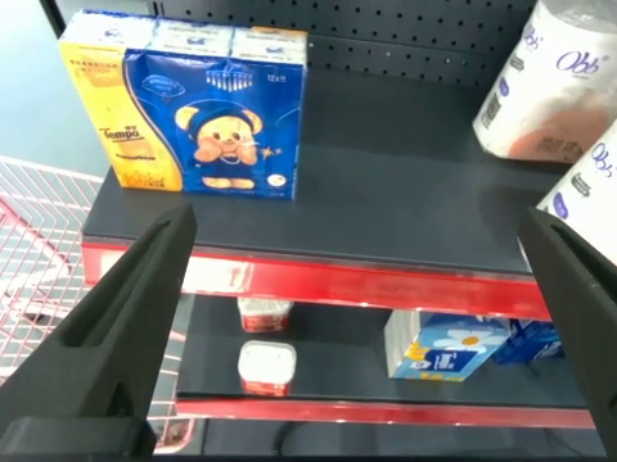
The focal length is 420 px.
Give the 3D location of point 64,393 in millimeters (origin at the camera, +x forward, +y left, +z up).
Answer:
(70, 40, -26)

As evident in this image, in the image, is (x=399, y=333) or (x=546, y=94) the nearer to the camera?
(x=546, y=94)

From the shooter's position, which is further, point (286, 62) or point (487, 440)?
point (487, 440)

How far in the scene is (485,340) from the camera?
1.998ft

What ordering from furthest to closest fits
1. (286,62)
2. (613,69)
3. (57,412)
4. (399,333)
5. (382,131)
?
(399,333)
(382,131)
(613,69)
(286,62)
(57,412)

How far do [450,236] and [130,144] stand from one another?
0.295 m

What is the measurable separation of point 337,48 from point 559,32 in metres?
0.252

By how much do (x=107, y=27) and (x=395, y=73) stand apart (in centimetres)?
35.5

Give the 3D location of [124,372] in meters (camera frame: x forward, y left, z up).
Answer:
(0.082, 0.036, -0.027)

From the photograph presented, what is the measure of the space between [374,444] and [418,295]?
80.5cm

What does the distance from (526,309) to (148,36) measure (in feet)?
1.288

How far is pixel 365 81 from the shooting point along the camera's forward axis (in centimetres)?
52.7

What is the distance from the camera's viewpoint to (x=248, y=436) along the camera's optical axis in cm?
101.2

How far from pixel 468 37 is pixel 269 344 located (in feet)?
1.670

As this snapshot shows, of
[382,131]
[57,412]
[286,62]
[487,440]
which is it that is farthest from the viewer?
[487,440]

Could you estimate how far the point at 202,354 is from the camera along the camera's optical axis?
0.719 meters

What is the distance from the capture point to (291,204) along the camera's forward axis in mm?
402

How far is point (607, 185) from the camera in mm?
318

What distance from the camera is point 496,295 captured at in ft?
1.270

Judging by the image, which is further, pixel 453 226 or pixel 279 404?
pixel 279 404

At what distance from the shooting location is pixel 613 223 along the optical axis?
32.3 cm

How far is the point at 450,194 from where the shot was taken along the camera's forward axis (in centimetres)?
43.1

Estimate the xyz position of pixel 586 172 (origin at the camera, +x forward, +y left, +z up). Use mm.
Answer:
(336, -229, 48)
